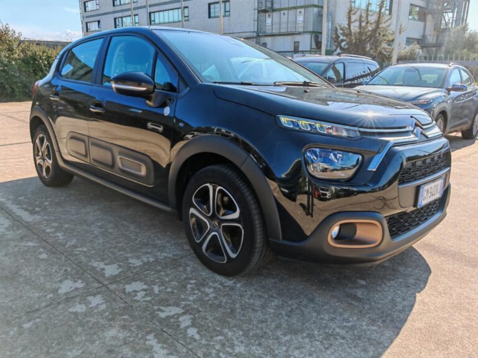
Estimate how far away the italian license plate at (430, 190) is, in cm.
198.5
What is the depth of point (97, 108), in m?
2.643
